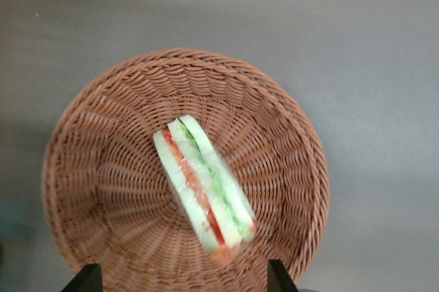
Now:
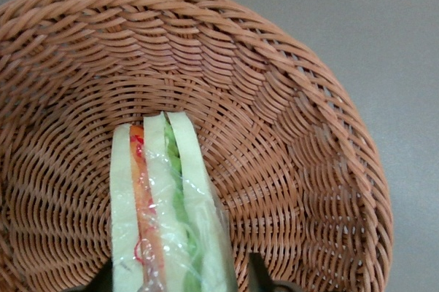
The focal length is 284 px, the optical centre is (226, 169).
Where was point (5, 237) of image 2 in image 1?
[104, 221]
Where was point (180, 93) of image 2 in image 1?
[182, 105]
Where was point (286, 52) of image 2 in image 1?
[232, 66]
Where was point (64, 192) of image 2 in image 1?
[132, 183]
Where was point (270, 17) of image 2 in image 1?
[221, 45]
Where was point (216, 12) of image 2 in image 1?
[190, 57]
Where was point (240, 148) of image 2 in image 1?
[226, 126]
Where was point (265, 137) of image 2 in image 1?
[239, 115]
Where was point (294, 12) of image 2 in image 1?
[234, 38]
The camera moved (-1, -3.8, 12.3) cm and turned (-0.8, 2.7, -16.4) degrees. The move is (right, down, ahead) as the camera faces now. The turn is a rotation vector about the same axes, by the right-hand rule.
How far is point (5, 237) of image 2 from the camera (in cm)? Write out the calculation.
Match in image 1: (104, 221)
Lens distortion: small
Corrected for the turn = (104, 221) rotated by (0.8, -2.7, 16.4) degrees = (79, 179)
Parallax in x = 79 - 5 = 74 px
Pixels from centre = 79 - 226 = -147 px
Depth = (focal length · move right - pixels from centre · move ahead) / parallax = (284 · (-1) - (-147) · 12.3) / 74 = (-284 - (-1808.1)) / 74 = 1524.1 / 74 = 20.6 cm
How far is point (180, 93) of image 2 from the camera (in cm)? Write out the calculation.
Match in image 1: (182, 105)
Lens distortion: small
Corrected for the turn = (182, 105) rotated by (0.8, -2.7, 16.4) degrees = (189, 89)
Parallax in x = 189 - 180 = 9 px, too small to triangulate
Estimated depth ≈ 19.0 cm
